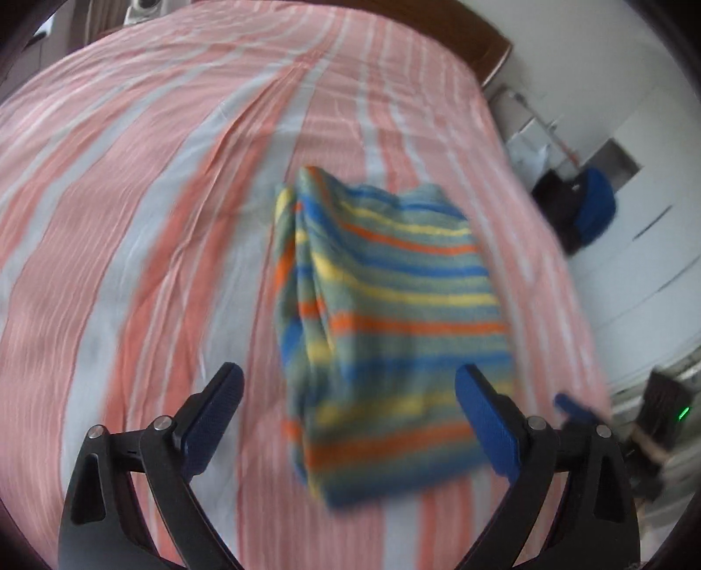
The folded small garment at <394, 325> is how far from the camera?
approx. 19.1 centimetres
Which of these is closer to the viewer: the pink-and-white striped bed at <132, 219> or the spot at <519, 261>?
the pink-and-white striped bed at <132, 219>
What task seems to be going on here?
Folding a striped cloth
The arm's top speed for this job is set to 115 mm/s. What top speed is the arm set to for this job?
115 mm/s
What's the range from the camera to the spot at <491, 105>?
approx. 132.1 centimetres
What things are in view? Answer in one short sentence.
A folded multicoloured striped cloth lies on a bed with a pink-and-white striped cover, with black and blue gripper fingers in front and a blue and black item at the right.
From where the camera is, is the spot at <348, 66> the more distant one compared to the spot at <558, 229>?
no
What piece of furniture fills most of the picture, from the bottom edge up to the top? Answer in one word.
Bed
